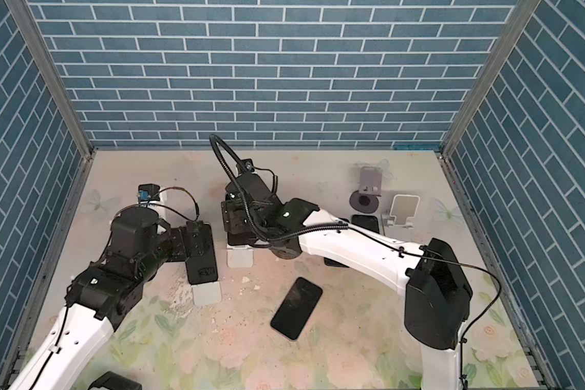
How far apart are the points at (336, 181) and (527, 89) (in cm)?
52.9
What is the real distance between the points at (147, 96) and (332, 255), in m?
0.785
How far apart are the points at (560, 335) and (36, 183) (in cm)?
129.1
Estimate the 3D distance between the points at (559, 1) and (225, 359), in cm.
107.6
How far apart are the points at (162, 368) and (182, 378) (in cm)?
5.1
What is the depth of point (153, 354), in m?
0.836
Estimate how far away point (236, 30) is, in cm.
96.8
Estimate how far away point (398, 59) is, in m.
1.031
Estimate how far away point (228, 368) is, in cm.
81.8
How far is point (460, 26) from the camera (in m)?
0.966
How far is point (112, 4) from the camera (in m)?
0.918
